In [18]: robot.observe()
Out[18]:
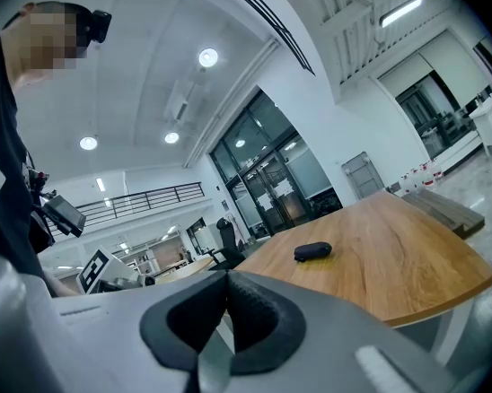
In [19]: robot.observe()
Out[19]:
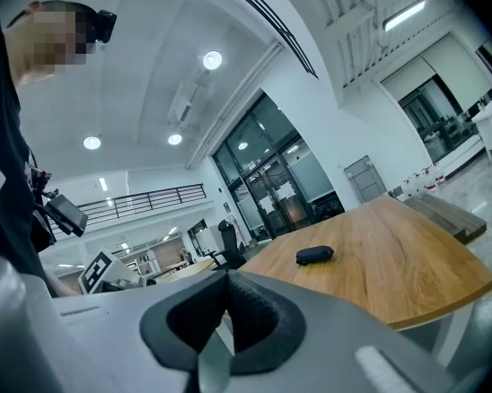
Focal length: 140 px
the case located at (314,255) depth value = 45 cm
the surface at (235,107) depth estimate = 414 cm
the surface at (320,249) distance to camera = 45 cm
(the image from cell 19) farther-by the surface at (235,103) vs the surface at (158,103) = 81 cm
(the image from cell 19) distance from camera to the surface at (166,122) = 389 cm
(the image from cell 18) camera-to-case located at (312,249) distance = 46 cm
